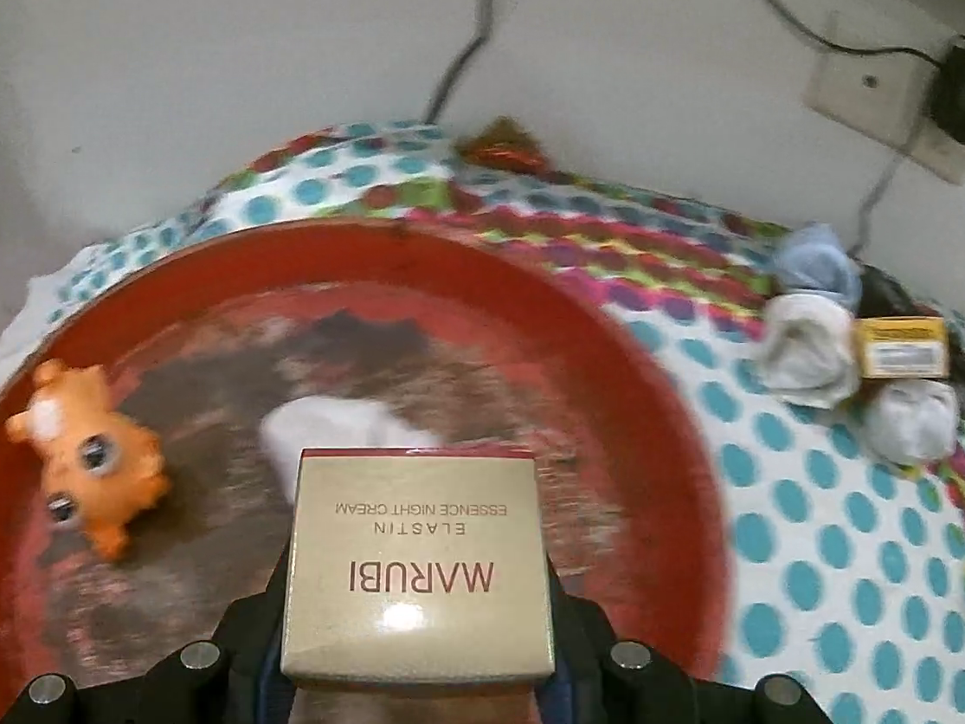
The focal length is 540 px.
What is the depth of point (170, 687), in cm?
6.6
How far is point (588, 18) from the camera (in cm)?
28.3
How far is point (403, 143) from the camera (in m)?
0.356
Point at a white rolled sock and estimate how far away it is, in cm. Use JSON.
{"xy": [332, 428], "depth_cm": 19.3}
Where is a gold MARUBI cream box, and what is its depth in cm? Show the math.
Pixel: (416, 575)
Opposite edges: (287, 569), (549, 566)
Span in pixels = sqrt((549 - 287)^2 + (569 - 566)^2) = 262 px
Real span: about 4.3 cm
Distance = focal length * real span / span in pixels = 540 * 4.3 / 262 = 8.9 cm
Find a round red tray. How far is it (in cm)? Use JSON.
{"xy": [661, 454], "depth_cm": 19.7}
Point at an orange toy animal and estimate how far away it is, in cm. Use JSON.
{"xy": [99, 467], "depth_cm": 17.4}
